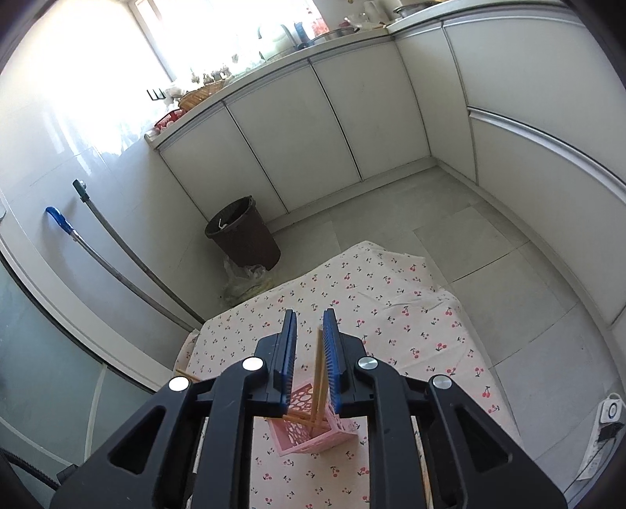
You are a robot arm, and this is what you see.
(1) Estimate depth: the spot at pixel (x=458, y=135). Measure in cm. Answer in a sentence.
Solution: In this image, the depth of the spot at pixel (x=458, y=135) is roughly 70.7 centimeters.
(2) Give the range difference of the spot at pixel (x=354, y=56) relative to the spot at pixel (x=345, y=360). Measure in cm. Answer in a sentence.
Solution: The camera's distance to the spot at pixel (x=354, y=56) is greater than its distance to the spot at pixel (x=345, y=360) by 65.0 centimeters.
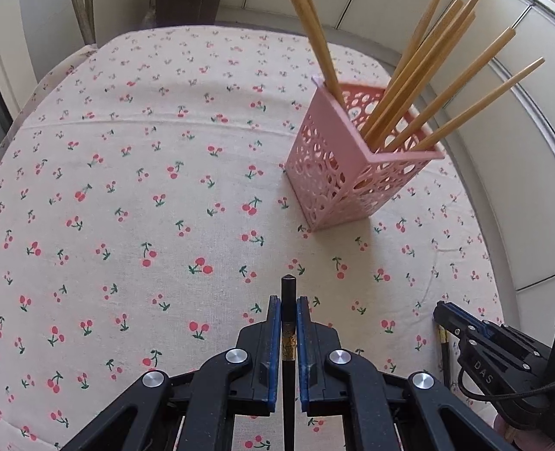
(3) Estimate depth: the spot at pixel (x=301, y=145). Measure in cm. Answer in a sentence.
Solution: In this image, the depth of the spot at pixel (x=301, y=145) is roughly 20.3 centimeters.
(4) Give the range difference of the spot at pixel (x=475, y=224) relative to the spot at pixel (x=448, y=256). Measure in cm. Answer in a sentence.
Solution: The camera's distance to the spot at pixel (x=475, y=224) is greater than its distance to the spot at pixel (x=448, y=256) by 4.0 centimeters.
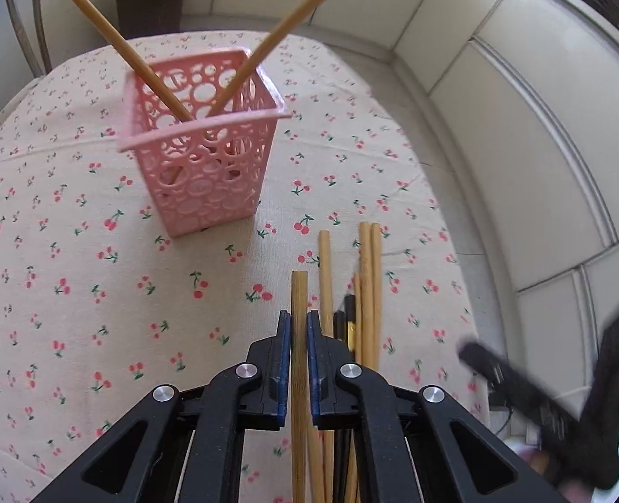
(5) Estimate depth: the spot at pixel (x=463, y=87). Measure in cm. Answer in a sentence.
Solution: In this image, the depth of the spot at pixel (x=463, y=87) is roughly 62.0 centimeters.
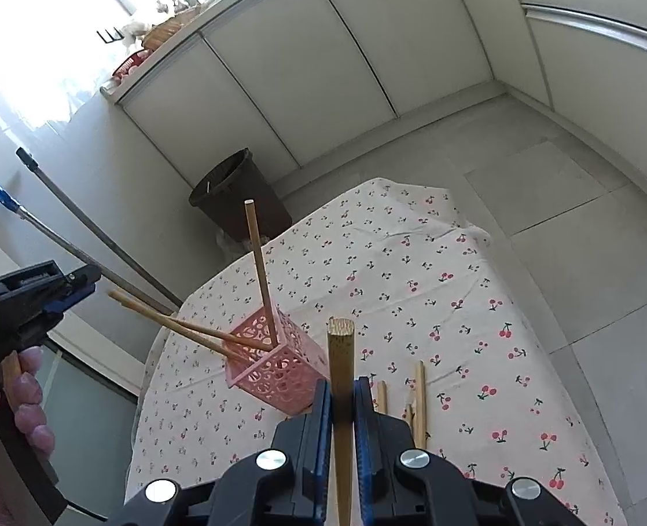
(6) Estimate depth: the spot at pixel (x=326, y=156). Measure in cm. Answer in a sentence.
Solution: In this image, the depth of the spot at pixel (x=326, y=156) is roughly 129.1 centimeters.
